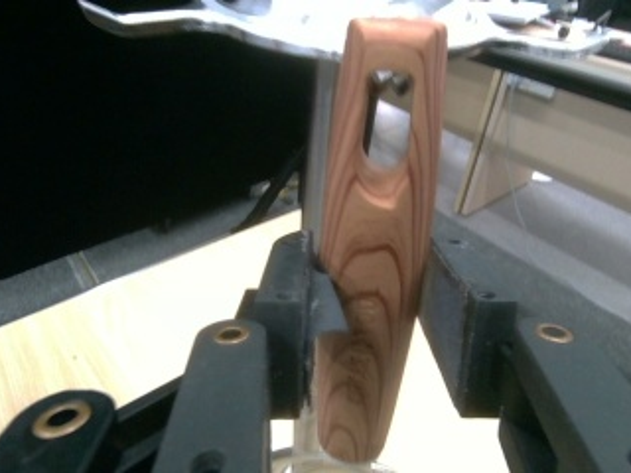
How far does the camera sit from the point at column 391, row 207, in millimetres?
87 mm
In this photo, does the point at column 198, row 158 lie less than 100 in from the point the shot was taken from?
yes
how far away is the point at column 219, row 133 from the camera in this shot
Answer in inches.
60.4 in
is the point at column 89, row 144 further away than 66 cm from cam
yes
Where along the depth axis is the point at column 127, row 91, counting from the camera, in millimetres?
1253 mm
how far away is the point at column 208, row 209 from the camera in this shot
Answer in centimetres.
169.6 cm
